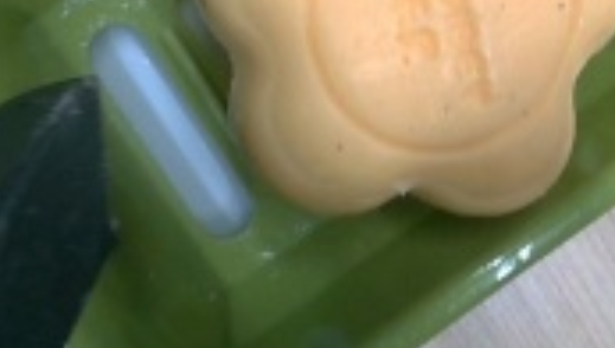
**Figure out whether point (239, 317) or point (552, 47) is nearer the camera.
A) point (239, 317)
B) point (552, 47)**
B

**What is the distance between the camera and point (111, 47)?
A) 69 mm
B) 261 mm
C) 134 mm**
C

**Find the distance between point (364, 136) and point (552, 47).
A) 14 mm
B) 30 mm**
B

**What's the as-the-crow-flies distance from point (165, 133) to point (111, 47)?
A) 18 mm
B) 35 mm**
A

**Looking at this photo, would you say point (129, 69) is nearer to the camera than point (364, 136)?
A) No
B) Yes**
A

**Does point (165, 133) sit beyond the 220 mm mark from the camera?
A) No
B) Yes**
A

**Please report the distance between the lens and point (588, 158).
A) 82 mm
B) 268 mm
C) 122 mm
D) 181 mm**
C

